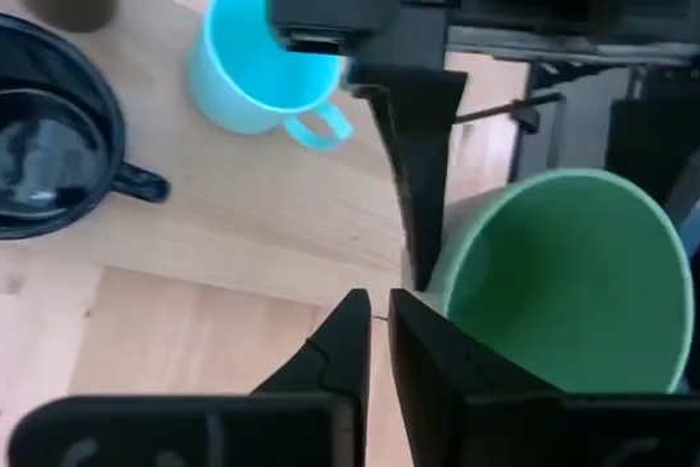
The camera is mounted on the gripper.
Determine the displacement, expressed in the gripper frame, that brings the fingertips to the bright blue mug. left 0.077 m; up 0.057 m; forward 0.255 m
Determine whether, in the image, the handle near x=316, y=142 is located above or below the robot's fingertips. above
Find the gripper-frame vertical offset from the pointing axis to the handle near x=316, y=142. up 0.014 m
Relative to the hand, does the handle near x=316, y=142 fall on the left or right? left
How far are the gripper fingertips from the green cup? 0.090 m
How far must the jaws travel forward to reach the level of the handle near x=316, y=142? 0.236 m
